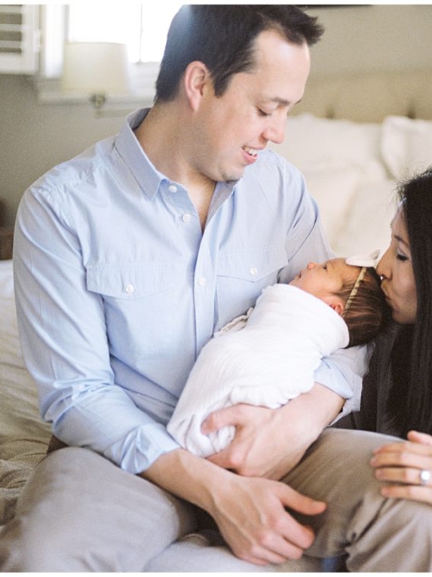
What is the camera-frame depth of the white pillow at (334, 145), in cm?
260.2
